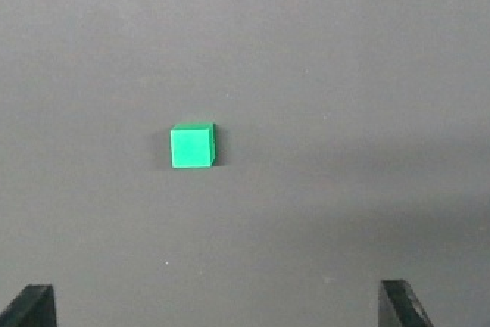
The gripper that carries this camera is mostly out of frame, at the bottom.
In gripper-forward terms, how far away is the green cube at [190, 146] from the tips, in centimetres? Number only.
36.5
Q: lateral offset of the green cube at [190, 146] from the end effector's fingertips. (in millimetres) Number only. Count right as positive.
-51
